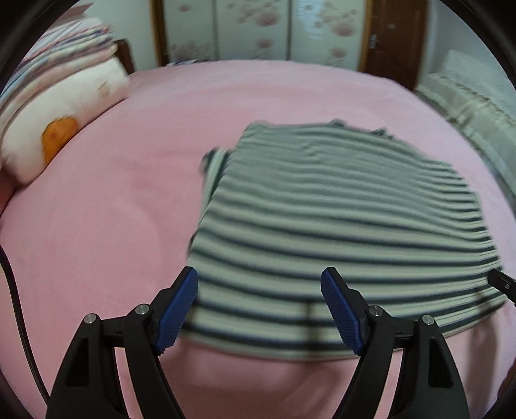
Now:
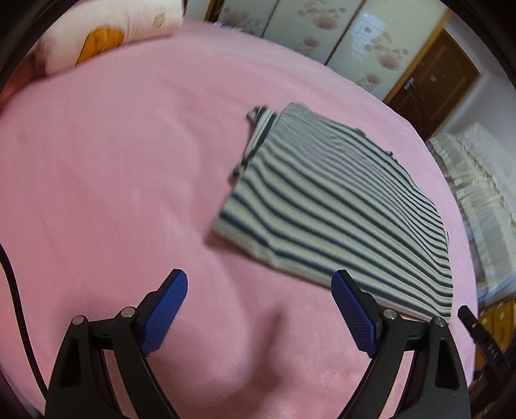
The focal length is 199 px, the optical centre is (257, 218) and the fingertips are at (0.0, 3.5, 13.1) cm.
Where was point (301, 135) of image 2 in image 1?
[261, 166]
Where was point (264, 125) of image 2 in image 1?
[214, 175]
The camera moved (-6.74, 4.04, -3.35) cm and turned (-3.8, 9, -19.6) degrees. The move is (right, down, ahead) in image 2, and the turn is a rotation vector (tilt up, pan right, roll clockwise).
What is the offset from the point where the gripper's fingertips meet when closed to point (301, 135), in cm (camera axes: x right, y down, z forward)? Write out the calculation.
Match in image 1: (261, 166)
Lens distortion: small
Corrected for the turn = (261, 166) rotated by (3.8, -9, 19.6) degrees = (250, 151)
Disparity in x = 250 − 301 = -51 px
Pixels from centre = 250 − 257 = -7 px
Depth = (focal length × move right − pixels from centre × move ahead) ÷ disparity = (199 × (-6.74) − (-7) × (-3.35)) ÷ (-51) = (-1341.26 − 23.45) ÷ (-51) = -1364.71 ÷ (-51) = 26.8 cm
Right of the camera ≈ 6.5 cm
Down from the camera ≈ -12.2 cm
Offset = (right, down, depth) − fingertips = (6.5, -12.2, 26.8) − (0.0, 3.5, 13.1) = (6.5, -15.7, 13.7) cm
Would closing now pinch that exact spot? no
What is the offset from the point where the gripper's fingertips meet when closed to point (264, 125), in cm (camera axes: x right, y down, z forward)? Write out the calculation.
Match in image 1: (214, 175)
Lens distortion: small
Corrected for the turn = (214, 175) rotated by (3.8, -9, 19.6) degrees = (200, 141)
Disparity in x = 200 − 264 = -64 px
Pixels from centre = 200 − 257 = -57 px
Depth = (focal length × move right − pixels from centre × move ahead) ÷ disparity = (199 × (-6.74) − (-57) × (-3.35)) ÷ (-64) = (-1341.26 − 190.95) ÷ (-64) = -1532.21 ÷ (-64) = 23.9 cm
Right of the camera ≈ 1.0 cm
Down from the camera ≈ -12.2 cm
Offset = (right, down, depth) − fingertips = (1.0, -12.2, 23.9) − (0.0, 3.5, 13.1) = (1.0, -15.7, 10.8) cm
Would closing now pinch that exact spot? no
